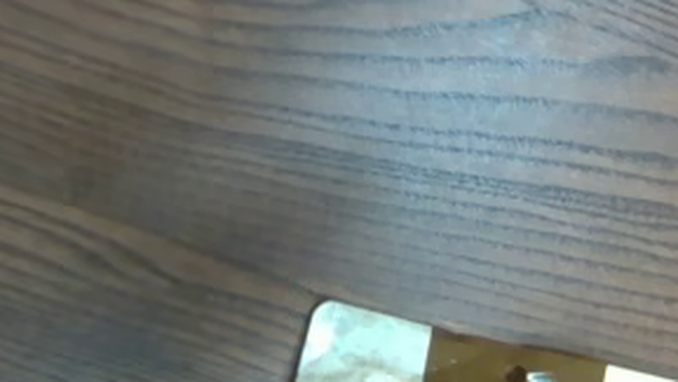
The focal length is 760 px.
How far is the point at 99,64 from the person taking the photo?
0.26 m

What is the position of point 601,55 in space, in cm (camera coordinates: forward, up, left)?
(27.5, 5.0, -9.6)

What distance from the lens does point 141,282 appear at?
27.1 cm

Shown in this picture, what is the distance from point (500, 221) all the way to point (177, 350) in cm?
12.6

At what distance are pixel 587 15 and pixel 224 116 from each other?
136mm

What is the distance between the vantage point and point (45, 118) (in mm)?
262

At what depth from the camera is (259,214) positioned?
0.27 m

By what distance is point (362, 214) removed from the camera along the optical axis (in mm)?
275

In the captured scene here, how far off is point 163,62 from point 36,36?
0.04m

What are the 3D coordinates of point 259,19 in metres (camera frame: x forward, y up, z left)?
(0.264, 0.059, 0.027)

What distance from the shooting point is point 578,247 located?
0.28 meters

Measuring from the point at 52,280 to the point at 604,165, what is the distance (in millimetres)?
202

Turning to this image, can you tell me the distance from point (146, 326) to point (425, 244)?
104mm

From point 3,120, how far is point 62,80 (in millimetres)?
24

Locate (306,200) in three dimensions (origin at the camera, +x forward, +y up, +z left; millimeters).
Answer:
(273, -3, 11)

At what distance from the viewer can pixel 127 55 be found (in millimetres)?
262

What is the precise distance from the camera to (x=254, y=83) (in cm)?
26.7

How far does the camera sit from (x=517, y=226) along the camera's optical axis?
0.918 ft
